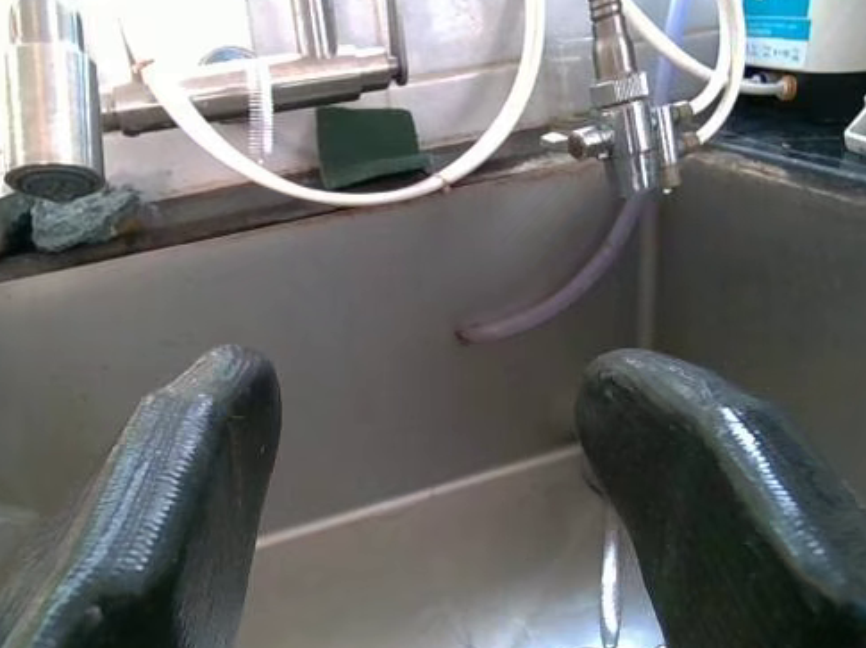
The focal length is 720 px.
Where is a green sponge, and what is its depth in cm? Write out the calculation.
Position in the image: (366, 143)
Edge pixels: (318, 150), (418, 140)
Apparent size = √((418 - 318)² + (150 - 140)²) = 100 px
Actual size ≈ 6.1 cm
Depth = focal length · actual size / apparent size = 720 · 6.1 / 100 = 43.9 cm
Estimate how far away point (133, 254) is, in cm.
38.3
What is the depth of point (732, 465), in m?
0.07
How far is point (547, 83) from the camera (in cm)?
46.0
